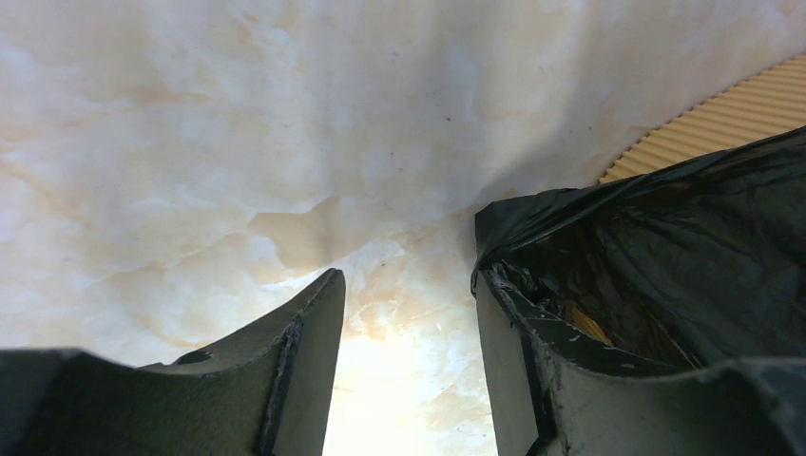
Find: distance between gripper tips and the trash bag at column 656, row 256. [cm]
9.2 centimetres
